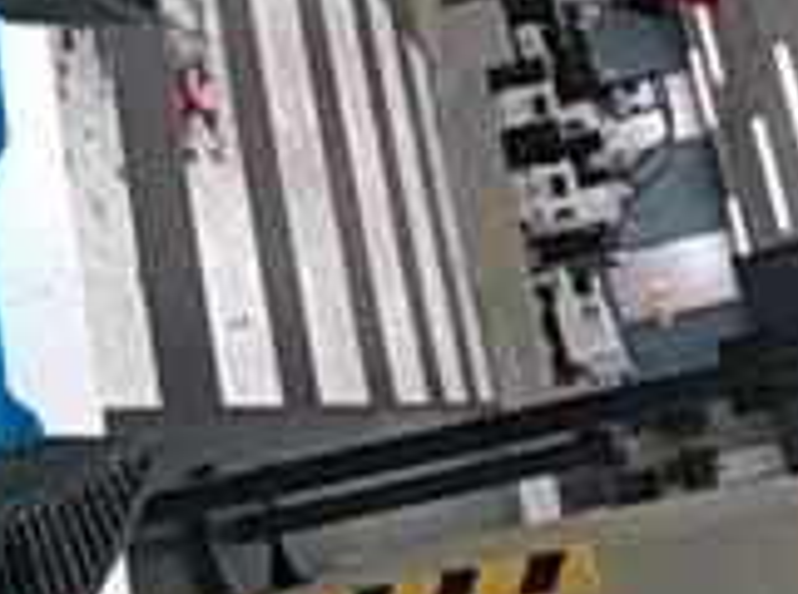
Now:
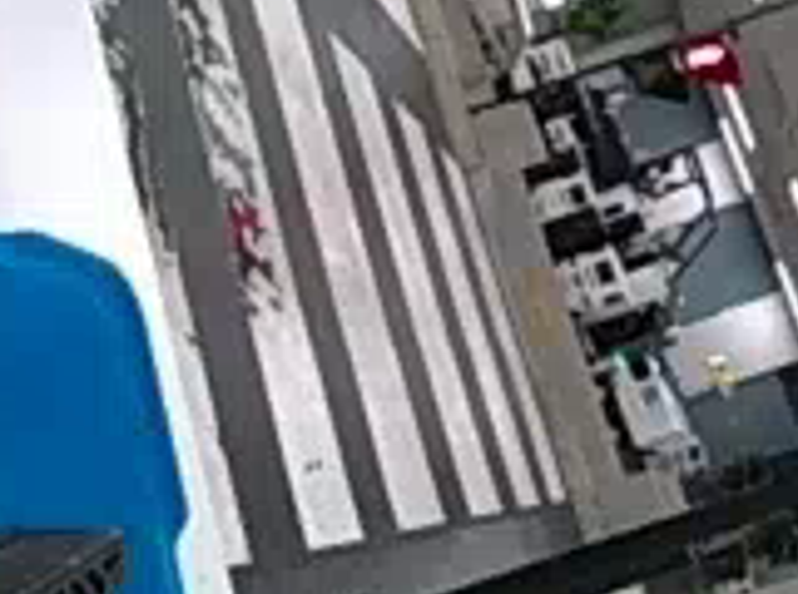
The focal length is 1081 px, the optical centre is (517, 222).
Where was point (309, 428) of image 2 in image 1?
[238, 284]
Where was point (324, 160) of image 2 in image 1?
[283, 22]
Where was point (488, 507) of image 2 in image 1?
[415, 396]
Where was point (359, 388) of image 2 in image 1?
[295, 257]
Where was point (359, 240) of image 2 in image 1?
[313, 113]
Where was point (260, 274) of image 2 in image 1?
[202, 122]
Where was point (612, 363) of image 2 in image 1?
[555, 277]
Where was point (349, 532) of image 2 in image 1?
[268, 396]
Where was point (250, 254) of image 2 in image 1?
[194, 100]
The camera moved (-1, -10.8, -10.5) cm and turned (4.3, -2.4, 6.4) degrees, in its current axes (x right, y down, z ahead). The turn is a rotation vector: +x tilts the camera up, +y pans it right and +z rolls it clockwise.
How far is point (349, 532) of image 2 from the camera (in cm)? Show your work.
In image 1: (268, 396)
Lens distortion: small
Without the rotation = (268, 396) rotated by (-4.3, 2.4, -6.4) degrees = (337, 503)
Shift in y = 503 - 532 = -29 px
Pixels from centre = 503 - 222 = 281 px
Depth = (focal length * move down - pixels from centre * move ahead) / shift = (1081 * (-10.8) - 281 * (-10.5)) / (-29) = (-11674.8 - (-2950.5)) / (-29) = -8724.3 / (-29) = 300.8 cm
